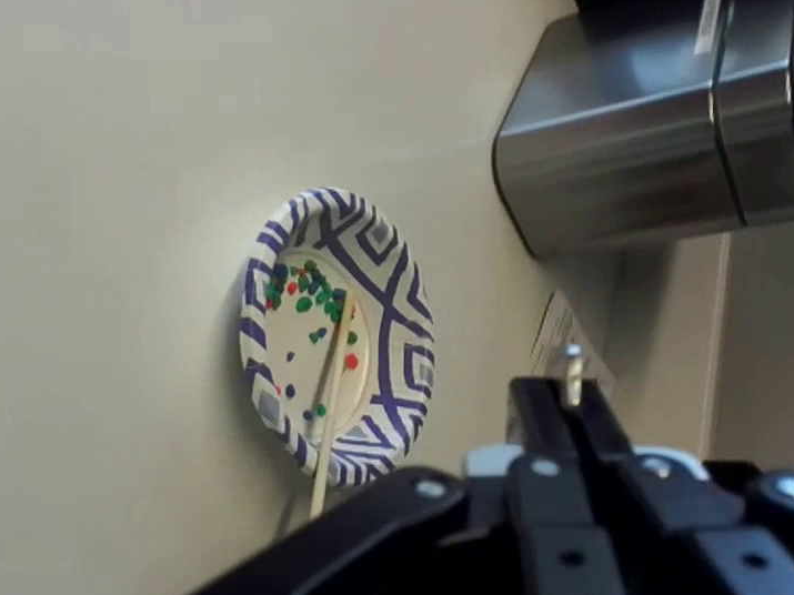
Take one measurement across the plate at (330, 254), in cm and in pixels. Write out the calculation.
Physical span ≈ 14.5 cm
Opposite edges: (337, 189), (337, 486)
Span in the image = 486 − 189 = 297 px
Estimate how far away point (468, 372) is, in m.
0.567
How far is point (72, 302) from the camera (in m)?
0.317
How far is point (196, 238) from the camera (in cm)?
37.1
